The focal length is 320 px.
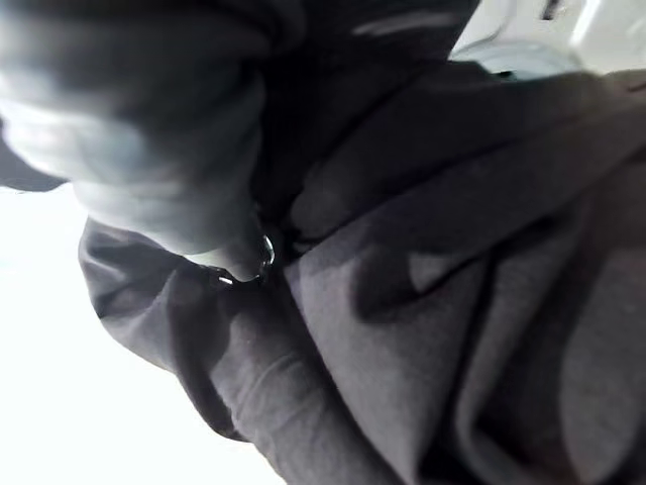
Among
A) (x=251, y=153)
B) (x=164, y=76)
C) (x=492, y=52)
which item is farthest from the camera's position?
(x=492, y=52)

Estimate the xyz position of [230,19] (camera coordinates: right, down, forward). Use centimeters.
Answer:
(-1.4, -4.4, 5.8)

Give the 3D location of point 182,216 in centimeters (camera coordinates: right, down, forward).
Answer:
(-3.2, -1.0, 8.0)

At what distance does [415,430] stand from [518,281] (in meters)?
0.038

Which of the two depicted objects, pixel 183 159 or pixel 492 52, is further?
pixel 492 52

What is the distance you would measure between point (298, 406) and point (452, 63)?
9.8cm

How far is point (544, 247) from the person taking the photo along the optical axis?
0.063 m

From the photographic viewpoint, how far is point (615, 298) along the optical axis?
0.194 ft

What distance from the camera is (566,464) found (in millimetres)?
61

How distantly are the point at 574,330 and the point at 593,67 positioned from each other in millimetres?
404

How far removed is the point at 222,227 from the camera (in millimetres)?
86

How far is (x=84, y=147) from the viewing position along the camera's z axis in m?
0.063

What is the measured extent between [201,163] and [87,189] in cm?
2.7

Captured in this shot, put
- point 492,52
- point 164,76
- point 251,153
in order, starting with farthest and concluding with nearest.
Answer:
point 492,52 → point 251,153 → point 164,76

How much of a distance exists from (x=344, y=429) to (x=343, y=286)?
39mm

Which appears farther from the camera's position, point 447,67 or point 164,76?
point 447,67

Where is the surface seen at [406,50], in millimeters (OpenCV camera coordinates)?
(25, -51, 78)

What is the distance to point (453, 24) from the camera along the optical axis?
0.228ft

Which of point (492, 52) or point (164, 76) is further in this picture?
point (492, 52)

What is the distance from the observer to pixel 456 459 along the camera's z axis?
0.070m

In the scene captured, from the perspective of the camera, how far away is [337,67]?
3.14 inches

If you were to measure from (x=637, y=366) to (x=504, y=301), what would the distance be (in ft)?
0.075

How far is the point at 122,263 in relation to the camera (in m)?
0.122
